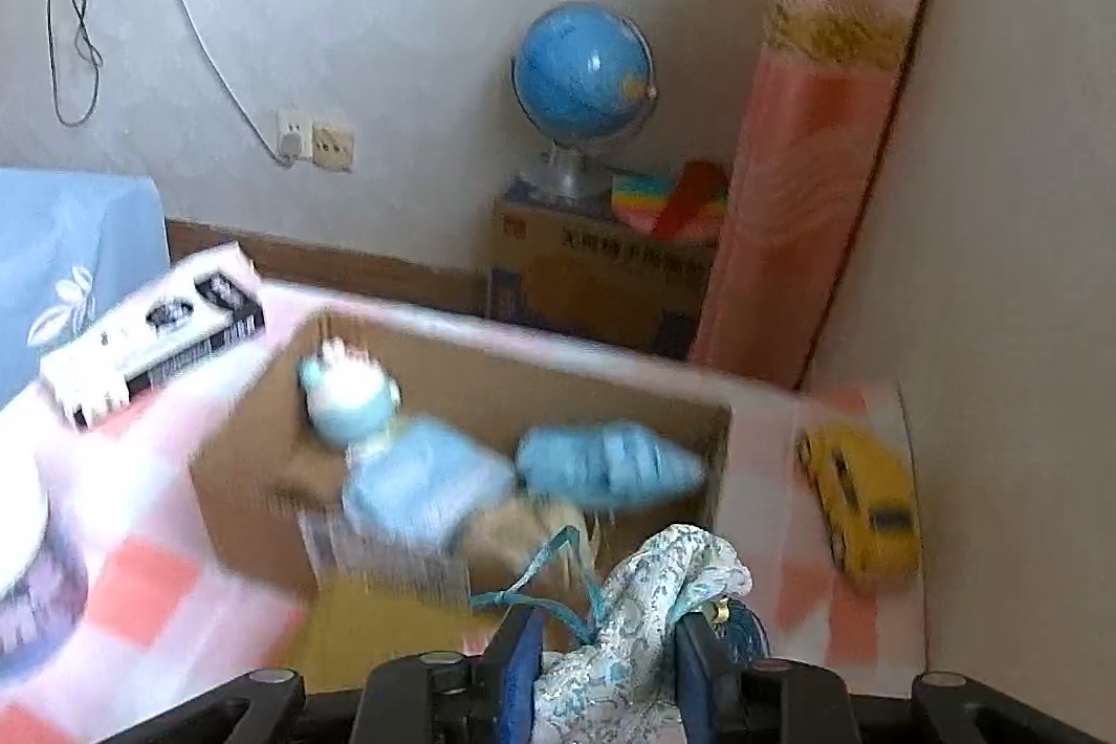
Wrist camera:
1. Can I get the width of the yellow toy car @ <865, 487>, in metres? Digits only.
0.053
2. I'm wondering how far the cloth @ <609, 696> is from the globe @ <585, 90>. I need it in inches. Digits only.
39.1
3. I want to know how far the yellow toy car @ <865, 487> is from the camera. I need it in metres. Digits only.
0.405
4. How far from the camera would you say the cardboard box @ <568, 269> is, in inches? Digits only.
43.6
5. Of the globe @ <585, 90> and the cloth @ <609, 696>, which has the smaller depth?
cloth
